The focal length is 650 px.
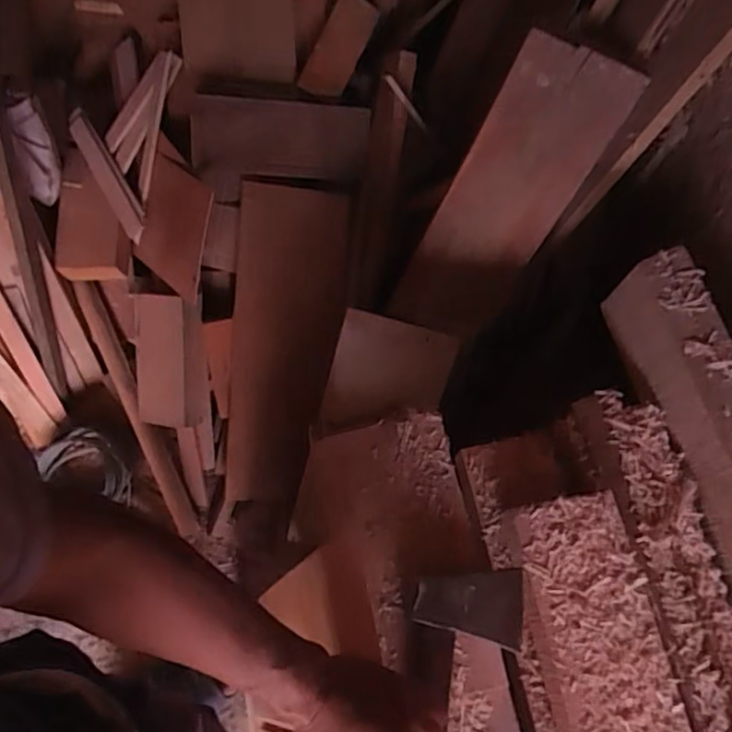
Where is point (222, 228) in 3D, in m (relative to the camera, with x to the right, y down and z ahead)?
(-0.269, -0.250, 1.204)

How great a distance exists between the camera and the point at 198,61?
3.844ft

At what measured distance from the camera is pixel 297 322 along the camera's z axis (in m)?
1.193

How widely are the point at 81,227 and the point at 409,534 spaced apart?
0.907 metres

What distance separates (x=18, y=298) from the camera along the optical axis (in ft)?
3.806

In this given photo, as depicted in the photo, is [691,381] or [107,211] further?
[107,211]

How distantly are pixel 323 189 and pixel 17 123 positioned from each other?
52.3 centimetres

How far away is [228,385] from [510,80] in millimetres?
704

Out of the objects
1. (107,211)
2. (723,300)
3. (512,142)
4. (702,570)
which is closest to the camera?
(702,570)

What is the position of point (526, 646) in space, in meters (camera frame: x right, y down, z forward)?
(0.172, 0.305, 0.693)

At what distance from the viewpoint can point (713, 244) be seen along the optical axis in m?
1.091

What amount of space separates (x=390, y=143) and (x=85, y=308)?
67.3 cm

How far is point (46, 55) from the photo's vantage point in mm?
1236

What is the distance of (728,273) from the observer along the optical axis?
1.065 m

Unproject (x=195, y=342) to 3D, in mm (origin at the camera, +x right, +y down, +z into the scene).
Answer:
(-323, -42, 1204)

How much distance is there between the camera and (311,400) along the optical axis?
1237 mm

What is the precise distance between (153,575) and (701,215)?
3.397 feet

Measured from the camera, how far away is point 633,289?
81.4cm

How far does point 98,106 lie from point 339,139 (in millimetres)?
528

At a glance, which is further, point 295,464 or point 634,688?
point 295,464

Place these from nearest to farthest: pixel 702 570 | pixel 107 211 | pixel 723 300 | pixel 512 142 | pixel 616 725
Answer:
pixel 616 725 → pixel 702 570 → pixel 512 142 → pixel 723 300 → pixel 107 211

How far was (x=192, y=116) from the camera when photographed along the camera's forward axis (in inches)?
43.40

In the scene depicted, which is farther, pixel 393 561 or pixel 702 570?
pixel 702 570
